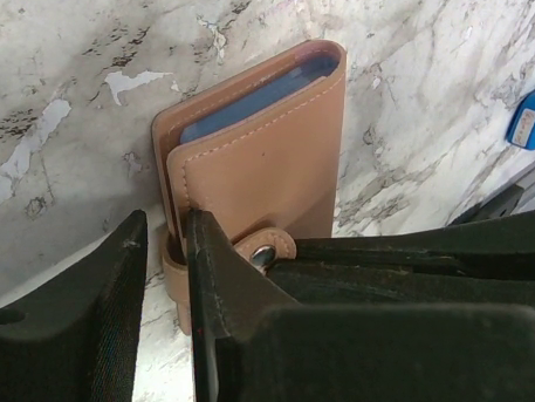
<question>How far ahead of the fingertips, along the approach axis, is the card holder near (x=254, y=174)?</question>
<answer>1.3 cm</answer>
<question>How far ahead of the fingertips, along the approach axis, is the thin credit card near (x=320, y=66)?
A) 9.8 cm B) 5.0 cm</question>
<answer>B</answer>
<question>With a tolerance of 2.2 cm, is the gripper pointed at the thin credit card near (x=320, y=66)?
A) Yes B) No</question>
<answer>B</answer>
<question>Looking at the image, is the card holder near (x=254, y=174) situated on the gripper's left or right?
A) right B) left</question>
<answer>A</answer>
